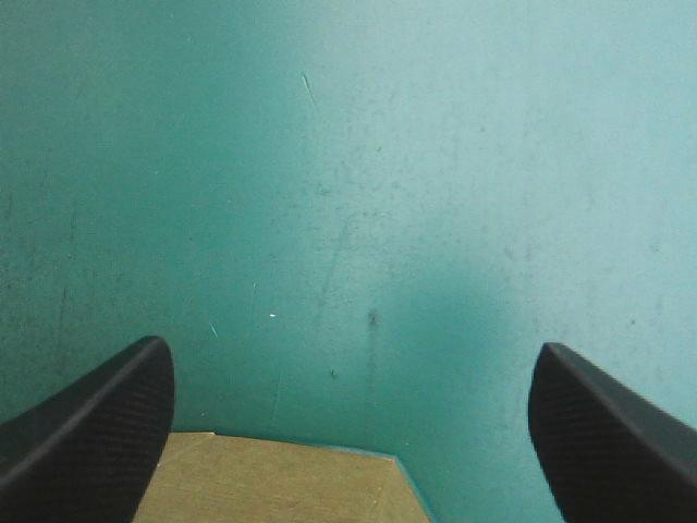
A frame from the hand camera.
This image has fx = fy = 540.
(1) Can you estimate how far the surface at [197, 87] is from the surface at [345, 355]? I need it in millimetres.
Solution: 183 mm
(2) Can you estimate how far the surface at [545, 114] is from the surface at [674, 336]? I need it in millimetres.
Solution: 130 mm
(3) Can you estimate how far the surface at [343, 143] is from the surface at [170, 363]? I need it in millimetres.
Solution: 208 mm
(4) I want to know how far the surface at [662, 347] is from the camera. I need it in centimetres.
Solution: 27.3 cm
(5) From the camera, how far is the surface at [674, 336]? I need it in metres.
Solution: 0.272 m
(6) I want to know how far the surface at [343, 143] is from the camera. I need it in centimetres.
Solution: 30.9 cm
